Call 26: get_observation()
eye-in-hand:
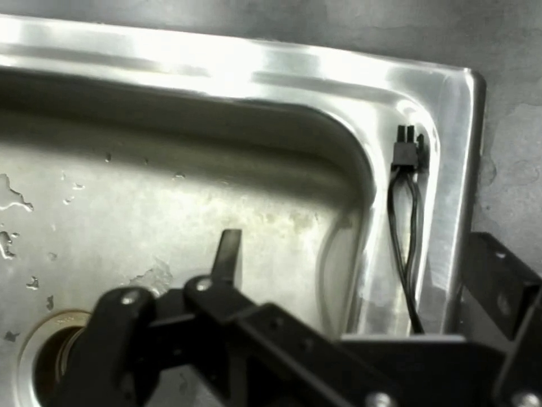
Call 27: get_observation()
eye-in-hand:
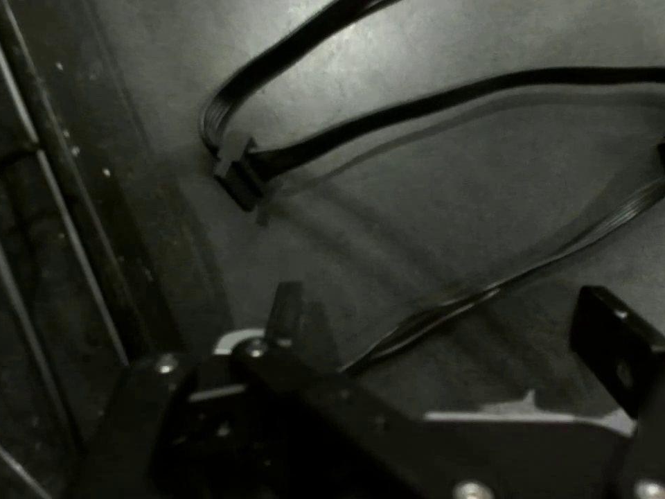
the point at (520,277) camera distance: 6.6 inches
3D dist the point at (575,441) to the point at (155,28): 7.4 inches
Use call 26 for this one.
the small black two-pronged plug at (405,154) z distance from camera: 8.1 inches
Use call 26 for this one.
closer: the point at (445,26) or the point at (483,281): The point at (483,281)
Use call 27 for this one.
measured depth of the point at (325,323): 7.1 inches
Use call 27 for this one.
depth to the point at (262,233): 7.2 inches
